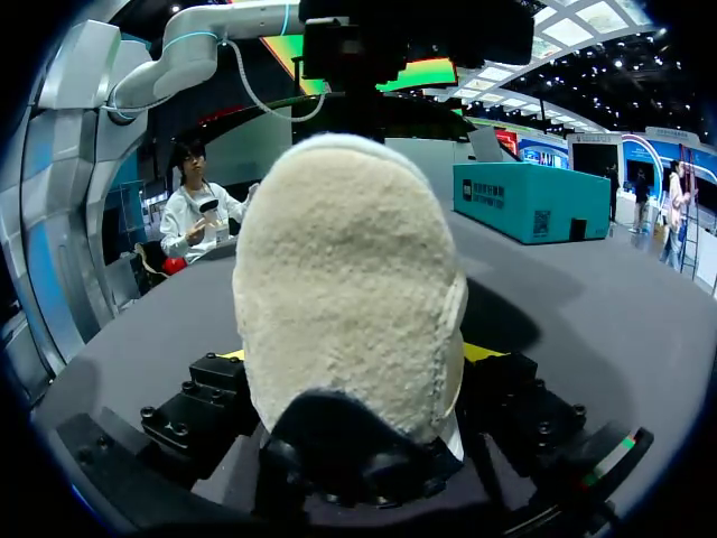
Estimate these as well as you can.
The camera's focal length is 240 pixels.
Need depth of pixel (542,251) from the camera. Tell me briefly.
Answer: The range from the camera to pixel (542,251) is 30.5 cm.
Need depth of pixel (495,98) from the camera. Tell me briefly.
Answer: The range from the camera to pixel (495,98) is 398.5 cm.
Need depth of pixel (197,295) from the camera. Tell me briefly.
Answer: The range from the camera to pixel (197,295) is 24.9 cm.
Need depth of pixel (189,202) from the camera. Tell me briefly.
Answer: The range from the camera to pixel (189,202) is 107.5 cm.
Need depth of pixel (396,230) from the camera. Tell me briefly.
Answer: The range from the camera to pixel (396,230) is 5.0 cm.
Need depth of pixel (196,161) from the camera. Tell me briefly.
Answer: The range from the camera to pixel (196,161) is 98.2 cm.
